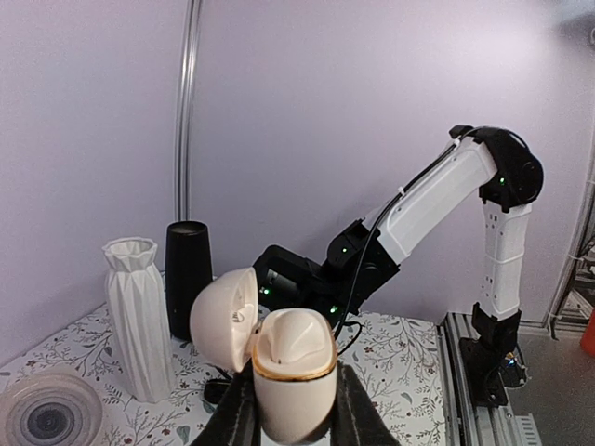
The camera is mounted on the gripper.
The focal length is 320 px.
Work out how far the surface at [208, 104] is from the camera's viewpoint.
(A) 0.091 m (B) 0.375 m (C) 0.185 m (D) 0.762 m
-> (D) 0.762 m
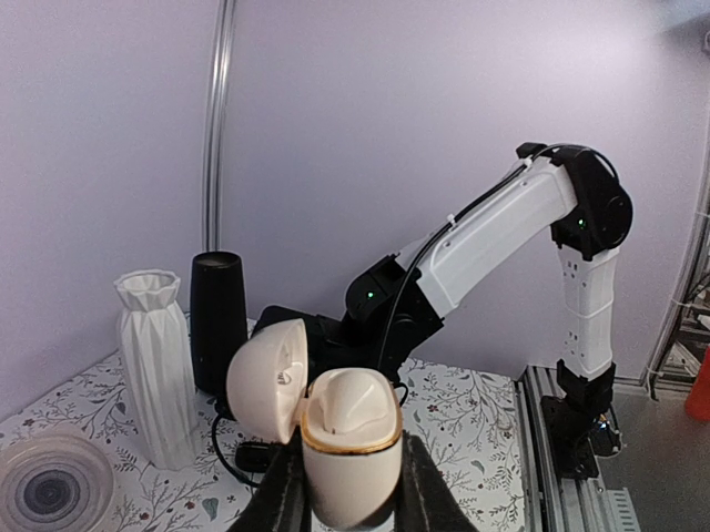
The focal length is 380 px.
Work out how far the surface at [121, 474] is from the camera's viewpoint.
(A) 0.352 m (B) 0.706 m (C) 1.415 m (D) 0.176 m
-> (A) 0.352 m
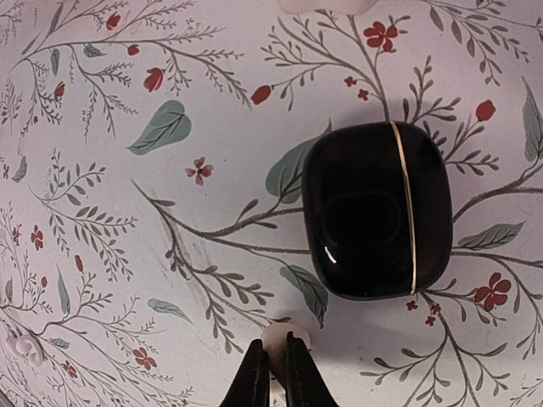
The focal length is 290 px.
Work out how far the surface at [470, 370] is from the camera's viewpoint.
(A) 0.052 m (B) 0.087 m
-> (B) 0.087 m
